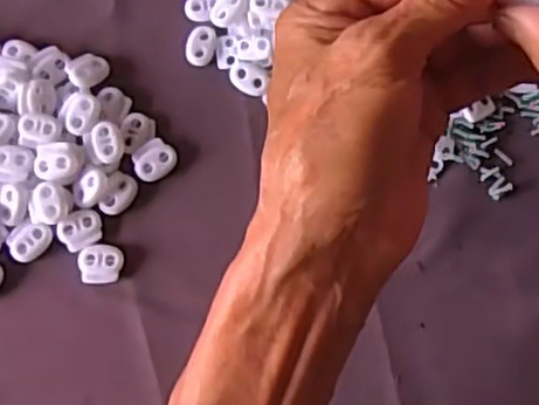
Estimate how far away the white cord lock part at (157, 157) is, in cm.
40.3
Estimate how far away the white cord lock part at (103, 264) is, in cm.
39.1
